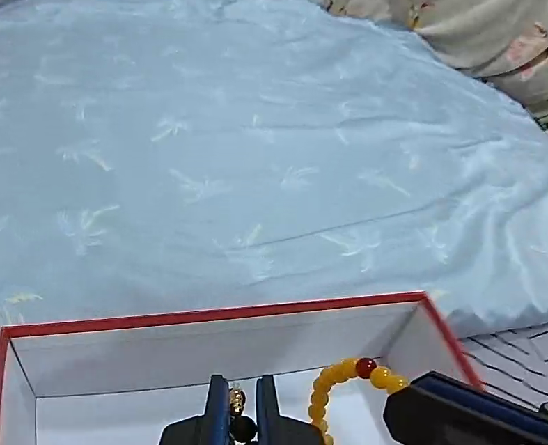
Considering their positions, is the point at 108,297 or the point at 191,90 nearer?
the point at 108,297

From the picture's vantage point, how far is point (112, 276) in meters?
0.236

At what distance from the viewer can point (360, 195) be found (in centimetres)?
36.6

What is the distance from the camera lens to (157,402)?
213mm

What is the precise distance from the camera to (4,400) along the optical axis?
0.462ft

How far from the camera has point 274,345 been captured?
8.81 inches

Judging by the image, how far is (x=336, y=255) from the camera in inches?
11.65

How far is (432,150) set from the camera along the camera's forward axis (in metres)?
0.503

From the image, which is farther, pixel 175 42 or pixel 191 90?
pixel 175 42

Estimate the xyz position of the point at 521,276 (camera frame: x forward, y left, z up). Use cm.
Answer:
(34.5, -22.8, -4.2)

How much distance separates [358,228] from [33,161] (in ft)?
0.852

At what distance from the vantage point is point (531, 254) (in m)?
0.381

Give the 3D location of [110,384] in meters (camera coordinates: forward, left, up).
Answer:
(0.203, 0.086, -0.084)

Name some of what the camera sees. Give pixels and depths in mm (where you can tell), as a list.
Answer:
- folded light blue quilt (172, 157): 344 mm
- yellow bracelet (321, 395)

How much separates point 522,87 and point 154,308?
3.782 feet

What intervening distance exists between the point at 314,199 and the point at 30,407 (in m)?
0.253

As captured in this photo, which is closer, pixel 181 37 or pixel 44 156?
pixel 44 156

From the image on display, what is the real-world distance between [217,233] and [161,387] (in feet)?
0.361
